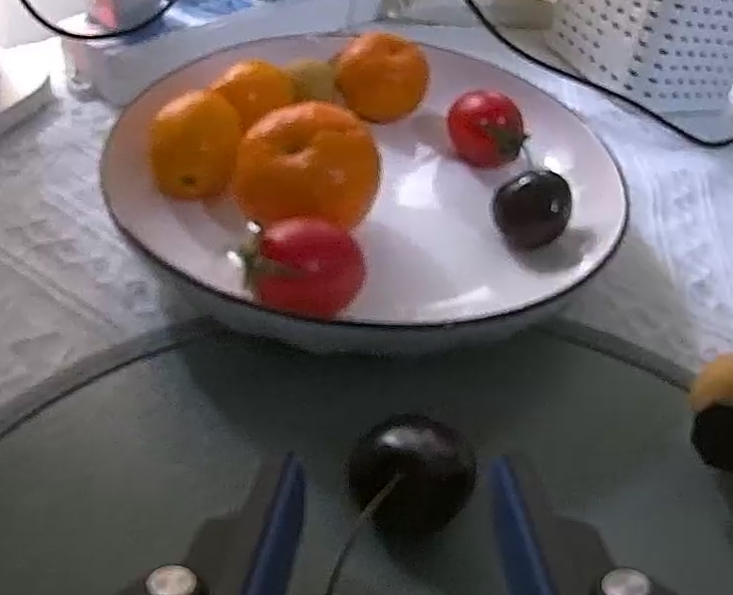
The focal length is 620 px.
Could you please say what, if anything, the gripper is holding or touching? The gripper's jaws are open on either side of a dark, round fruit with a stem, and they don't appear to be touching it.
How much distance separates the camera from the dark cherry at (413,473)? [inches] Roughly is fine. 5 inches
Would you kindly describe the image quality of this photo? The photo is somewhat soft and grainy, with brighter light towards the top and a darker foreground.
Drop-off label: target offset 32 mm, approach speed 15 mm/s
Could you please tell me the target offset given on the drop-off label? 32 mm
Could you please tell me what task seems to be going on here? The gripper seems to be picking up or placing a piece of dark fruit near a plate of fruit.
